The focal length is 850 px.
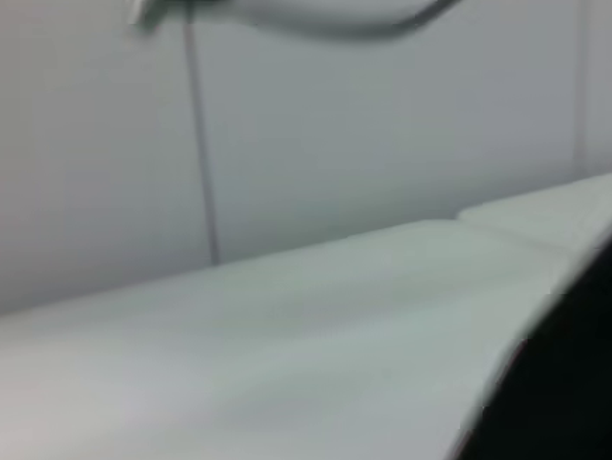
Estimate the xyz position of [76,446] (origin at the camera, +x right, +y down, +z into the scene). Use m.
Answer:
(-0.113, 0.107, 0.425)

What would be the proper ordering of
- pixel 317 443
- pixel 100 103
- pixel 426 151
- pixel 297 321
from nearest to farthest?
pixel 317 443
pixel 297 321
pixel 100 103
pixel 426 151

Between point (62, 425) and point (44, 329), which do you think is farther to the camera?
point (44, 329)

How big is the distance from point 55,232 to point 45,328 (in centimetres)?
12.6

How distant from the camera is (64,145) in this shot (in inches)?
27.05

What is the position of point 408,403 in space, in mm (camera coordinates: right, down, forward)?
(52, 88, 432)

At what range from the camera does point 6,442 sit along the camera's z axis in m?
0.44

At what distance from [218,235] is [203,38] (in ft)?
0.56

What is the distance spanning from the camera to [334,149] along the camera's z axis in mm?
779

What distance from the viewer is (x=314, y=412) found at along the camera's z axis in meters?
0.43

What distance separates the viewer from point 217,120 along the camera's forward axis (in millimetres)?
733

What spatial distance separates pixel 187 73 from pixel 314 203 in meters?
0.16

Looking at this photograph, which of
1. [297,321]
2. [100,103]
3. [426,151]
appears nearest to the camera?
[297,321]

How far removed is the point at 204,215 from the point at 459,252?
0.739ft

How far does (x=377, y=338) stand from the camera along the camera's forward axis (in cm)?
51.6

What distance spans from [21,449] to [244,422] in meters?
0.11

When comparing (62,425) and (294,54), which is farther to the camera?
(294,54)

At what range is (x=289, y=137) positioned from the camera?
76.0cm

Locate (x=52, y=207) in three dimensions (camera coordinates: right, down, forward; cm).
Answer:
(-20.5, -1.8, 69.3)

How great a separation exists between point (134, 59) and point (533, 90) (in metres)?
0.39

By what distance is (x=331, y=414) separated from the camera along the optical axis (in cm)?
42.9

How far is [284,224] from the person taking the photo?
2.538ft

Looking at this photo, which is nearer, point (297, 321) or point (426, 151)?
point (297, 321)
